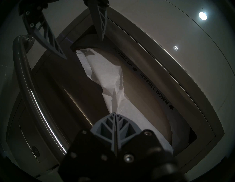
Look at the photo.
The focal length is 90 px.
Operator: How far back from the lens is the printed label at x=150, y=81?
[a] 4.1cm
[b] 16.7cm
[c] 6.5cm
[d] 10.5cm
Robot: b
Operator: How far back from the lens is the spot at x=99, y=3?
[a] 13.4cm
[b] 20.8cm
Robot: a
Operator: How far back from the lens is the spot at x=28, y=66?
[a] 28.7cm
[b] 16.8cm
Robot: b
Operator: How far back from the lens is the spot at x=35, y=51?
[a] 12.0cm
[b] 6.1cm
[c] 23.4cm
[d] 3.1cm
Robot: c
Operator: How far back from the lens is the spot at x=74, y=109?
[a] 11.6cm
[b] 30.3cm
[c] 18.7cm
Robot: c
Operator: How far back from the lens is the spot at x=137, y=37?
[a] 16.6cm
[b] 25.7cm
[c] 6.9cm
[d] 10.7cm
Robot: a
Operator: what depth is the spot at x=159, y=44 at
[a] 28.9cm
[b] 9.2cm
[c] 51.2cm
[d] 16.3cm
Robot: d
